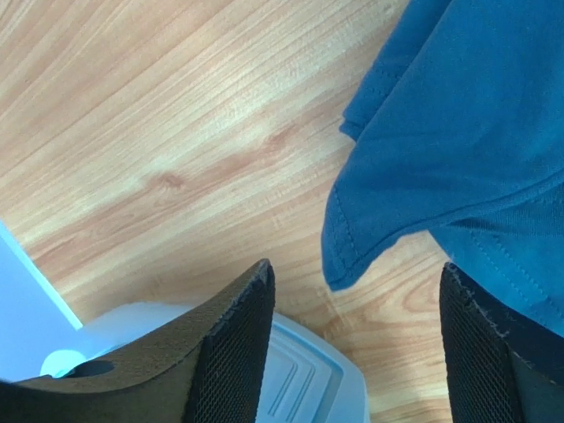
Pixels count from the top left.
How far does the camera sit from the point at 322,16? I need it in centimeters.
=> It's roughly 17.2 centimeters from the lens.
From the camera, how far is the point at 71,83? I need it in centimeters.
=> It's about 23.1 centimeters away.
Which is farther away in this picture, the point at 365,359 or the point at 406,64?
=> The point at 365,359 is the farther one.
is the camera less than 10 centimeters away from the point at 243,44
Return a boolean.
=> false
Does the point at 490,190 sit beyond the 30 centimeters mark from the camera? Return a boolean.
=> false
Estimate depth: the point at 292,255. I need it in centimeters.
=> Maybe 21.9 centimeters.
